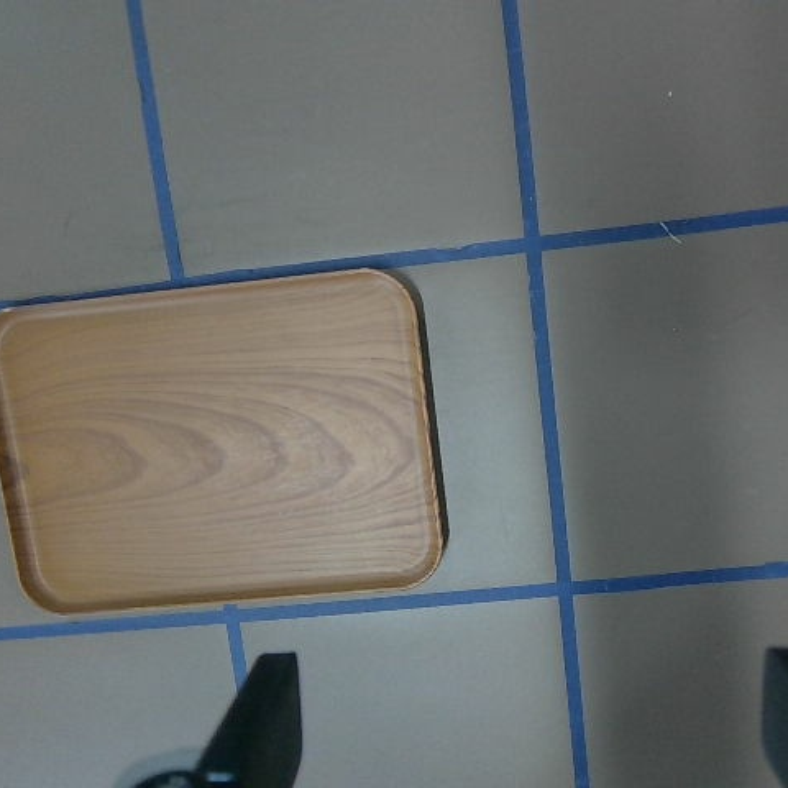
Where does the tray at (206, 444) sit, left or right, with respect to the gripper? left
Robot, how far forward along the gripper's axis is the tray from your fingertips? 14.7 inches
